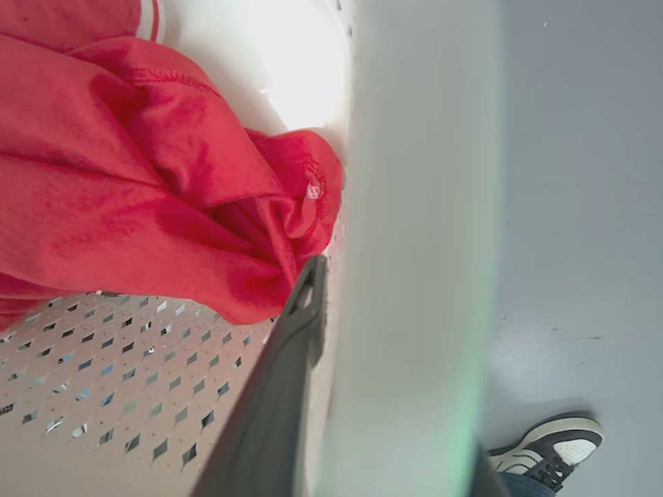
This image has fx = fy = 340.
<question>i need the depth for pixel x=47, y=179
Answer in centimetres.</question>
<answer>16.3 centimetres</answer>
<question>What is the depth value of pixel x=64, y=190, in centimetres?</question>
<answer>16.5 centimetres</answer>
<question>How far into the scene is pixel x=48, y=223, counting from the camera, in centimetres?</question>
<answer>16.3 centimetres</answer>
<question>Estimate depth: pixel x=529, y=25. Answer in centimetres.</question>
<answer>35.5 centimetres</answer>
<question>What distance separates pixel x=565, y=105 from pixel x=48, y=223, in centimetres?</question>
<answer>48.8 centimetres</answer>
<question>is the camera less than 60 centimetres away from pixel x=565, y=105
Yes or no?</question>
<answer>Yes</answer>
